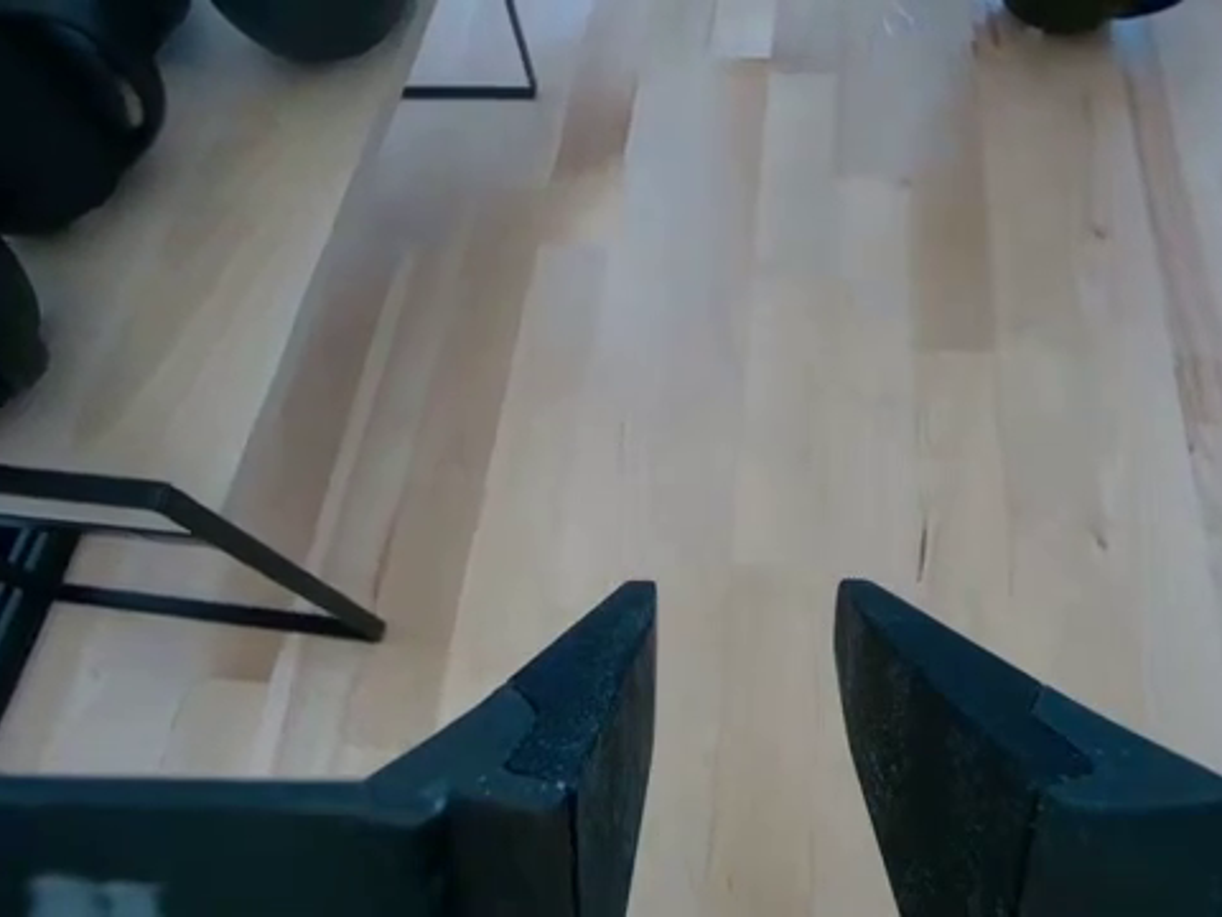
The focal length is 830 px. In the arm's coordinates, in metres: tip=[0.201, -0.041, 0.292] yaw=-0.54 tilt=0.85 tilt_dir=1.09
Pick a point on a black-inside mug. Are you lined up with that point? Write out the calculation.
Black-inside mug: pixel (6, 92)
Where the gripper would land if lowered vertically: (737, 828)
Gap right in the picture ≈ -0.274 m
Gap up in the picture ≈ 0.243 m
Picture right, in the arm's axes = (cos(yaw), sin(yaw)) = (cos(-0.54), sin(-0.54)) = (0.858, -0.514)
Picture up, in the arm's axes = (-sin(yaw), cos(yaw)) = (0.514, 0.858)
Move = gap right × picture right + gap up × picture up = -0.274 × (0.858, -0.514) + 0.243 × (0.514, 0.858) = (-0.110, 0.349) m
New position = tip + move = (0.201, -0.041) + (-0.110, 0.349) = (0.091, 0.308) m
Distance to move = √((-0.110)² + 0.349²) = 0.366 m
Lined up (within 0.02 m)? 0.366 ≥ 0.02, so no
